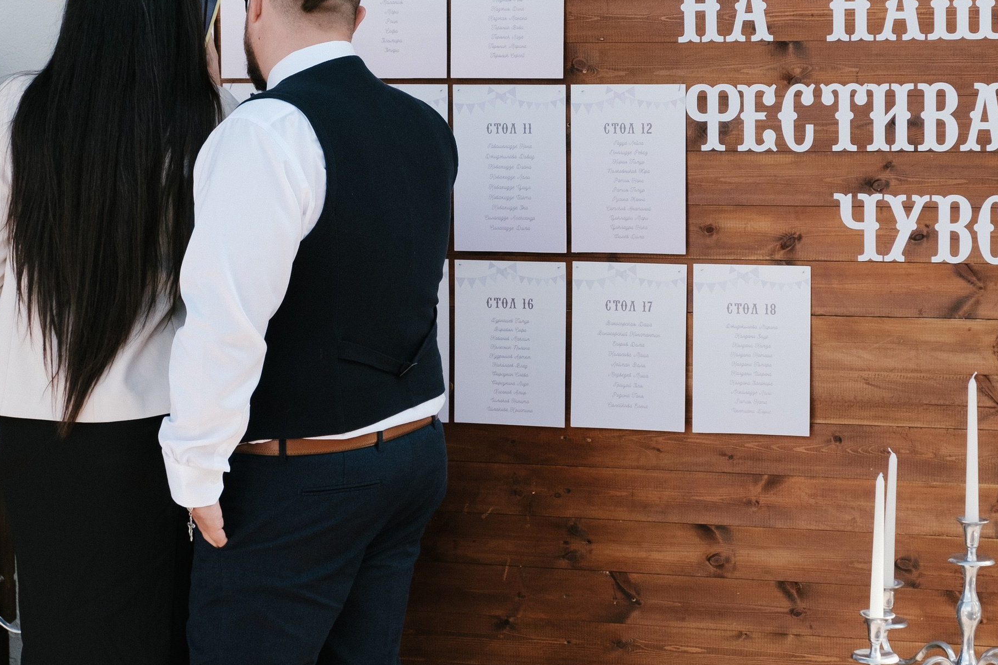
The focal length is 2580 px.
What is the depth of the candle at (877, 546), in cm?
402.4
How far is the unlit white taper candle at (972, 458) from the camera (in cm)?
407.7
